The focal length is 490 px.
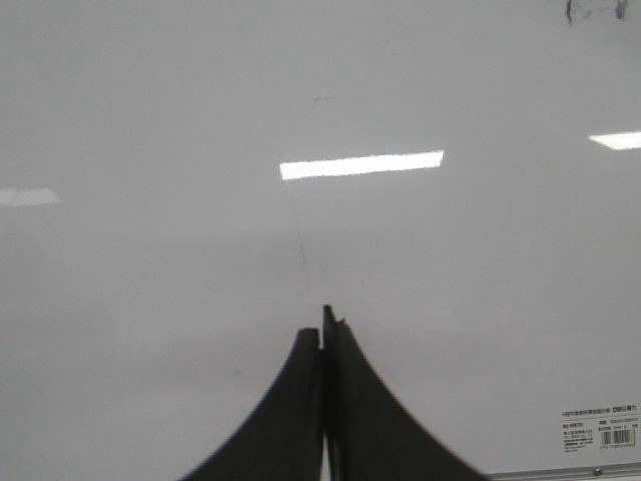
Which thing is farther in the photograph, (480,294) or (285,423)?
(480,294)

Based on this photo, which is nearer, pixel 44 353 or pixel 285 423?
pixel 285 423

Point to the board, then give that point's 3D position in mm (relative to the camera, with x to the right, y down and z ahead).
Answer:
(150, 100), at (-108, -83, 322)

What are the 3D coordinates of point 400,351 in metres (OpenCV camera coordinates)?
(0.055, 0.081, 0.326)

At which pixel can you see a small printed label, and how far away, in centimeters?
[599, 429], 31.9 centimeters

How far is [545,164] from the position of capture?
29.8cm

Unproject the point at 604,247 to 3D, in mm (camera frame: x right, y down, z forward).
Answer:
(173, 11, 299)

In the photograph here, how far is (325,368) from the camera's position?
0.303ft

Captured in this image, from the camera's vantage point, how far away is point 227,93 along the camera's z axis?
0.316m

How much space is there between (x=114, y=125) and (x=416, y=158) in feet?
0.642

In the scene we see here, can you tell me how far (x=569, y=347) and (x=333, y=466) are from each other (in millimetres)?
271

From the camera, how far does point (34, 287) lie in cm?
33.0

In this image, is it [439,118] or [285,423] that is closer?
[285,423]

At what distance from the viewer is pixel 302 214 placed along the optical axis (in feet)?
1.054

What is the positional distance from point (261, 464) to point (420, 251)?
26.7 cm

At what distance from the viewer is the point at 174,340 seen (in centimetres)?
33.4

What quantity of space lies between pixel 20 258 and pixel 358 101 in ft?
0.798

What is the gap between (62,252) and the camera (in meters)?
0.328

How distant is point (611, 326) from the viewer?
1.014ft
